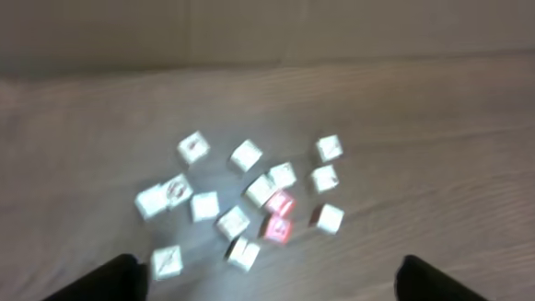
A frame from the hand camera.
<question>Toward the pale cream cube at pixel (247,155) in the image: is the A-lettered cube at pixel (167,262) moved up or down? Answer in JSON.</question>
<answer>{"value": "up"}</answer>
<question>In the frame, is the A-lettered cube at pixel (167,262) right or left of the jaws? Answer in JSON.</question>
<answer>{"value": "left"}</answer>
<question>To line up with the pale cream cube at pixel (247,155), should the gripper sidestep left or right? Answer in JSON.</question>
<answer>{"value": "left"}</answer>
